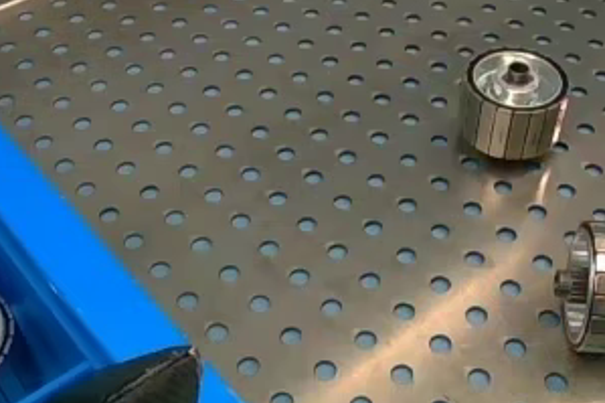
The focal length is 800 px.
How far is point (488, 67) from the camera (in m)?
0.273
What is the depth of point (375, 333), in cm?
23.1
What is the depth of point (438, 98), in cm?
29.7
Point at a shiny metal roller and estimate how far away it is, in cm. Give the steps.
Location: (514, 90)
Opposite edges: (506, 159), (519, 51)
Size in pixels = √((519 − 506)² + (159 − 51)²) = 109 px
Physical size ≈ 3.9 cm
Depth = focal length × physical size ÷ size in pixels = 800 × 3.9 ÷ 109 = 28.6 cm
